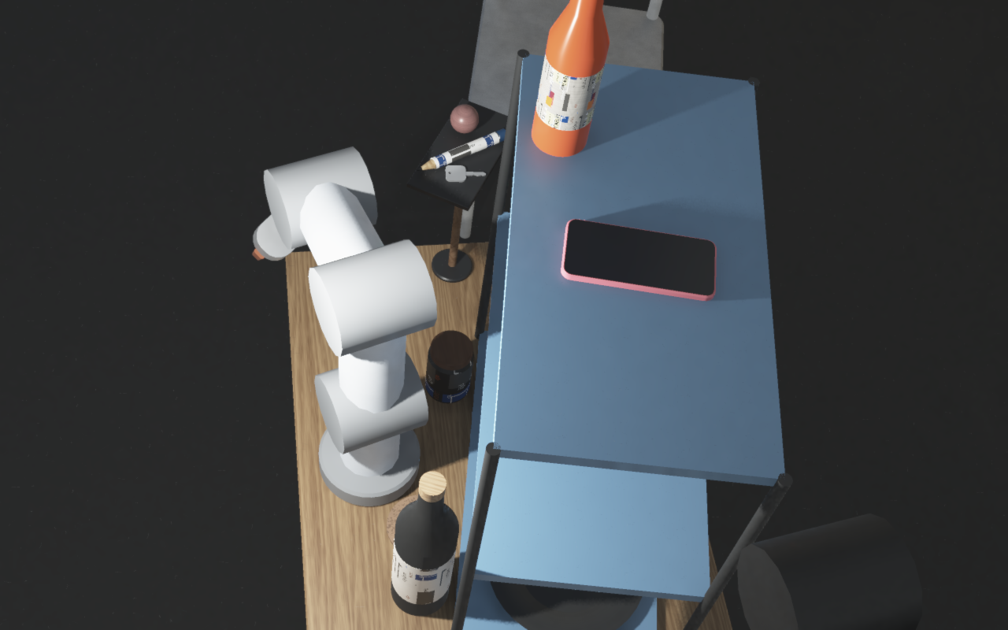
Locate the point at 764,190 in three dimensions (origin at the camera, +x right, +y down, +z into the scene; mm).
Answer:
(702, -337, 3303)

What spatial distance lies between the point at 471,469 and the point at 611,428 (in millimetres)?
612

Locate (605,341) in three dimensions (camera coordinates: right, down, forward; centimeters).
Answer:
(9.6, 2.5, 116.1)

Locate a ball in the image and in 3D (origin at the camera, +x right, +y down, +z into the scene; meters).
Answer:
[464, 118], at (-0.054, -0.269, 1.677)

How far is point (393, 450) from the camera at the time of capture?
161.7 centimetres

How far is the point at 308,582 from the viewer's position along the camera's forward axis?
5.219 ft

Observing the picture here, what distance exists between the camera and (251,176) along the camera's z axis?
314.4 centimetres

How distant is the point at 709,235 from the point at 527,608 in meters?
0.59

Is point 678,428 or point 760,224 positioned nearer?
point 678,428

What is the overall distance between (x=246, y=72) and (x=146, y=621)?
1.56m

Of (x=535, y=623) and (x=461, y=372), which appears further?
(x=461, y=372)

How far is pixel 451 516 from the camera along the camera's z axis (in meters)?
1.44

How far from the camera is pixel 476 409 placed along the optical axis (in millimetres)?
1748

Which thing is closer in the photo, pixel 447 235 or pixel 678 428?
pixel 678 428

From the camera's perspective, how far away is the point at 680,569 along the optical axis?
1.34 metres

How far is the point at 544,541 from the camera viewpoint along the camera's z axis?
1.34 meters

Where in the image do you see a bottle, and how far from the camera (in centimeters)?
[424, 549], 142.2 centimeters

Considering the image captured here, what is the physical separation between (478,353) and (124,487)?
1166mm

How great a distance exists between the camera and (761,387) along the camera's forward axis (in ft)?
3.77
